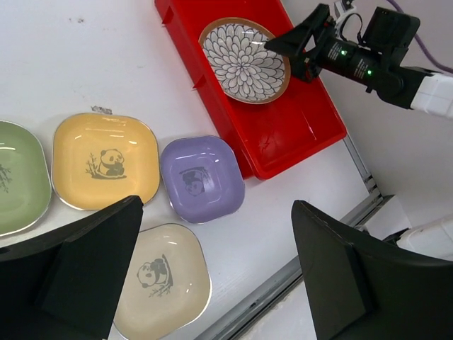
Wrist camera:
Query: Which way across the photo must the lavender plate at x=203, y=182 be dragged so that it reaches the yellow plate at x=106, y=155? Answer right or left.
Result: Left.
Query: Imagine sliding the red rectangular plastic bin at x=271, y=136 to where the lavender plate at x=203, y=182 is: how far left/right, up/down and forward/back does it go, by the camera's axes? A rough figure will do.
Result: Left by 0.14 meters, down by 0.10 meters and back by 0.11 meters.
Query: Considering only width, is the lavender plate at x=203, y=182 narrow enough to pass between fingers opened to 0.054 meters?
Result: Nope.
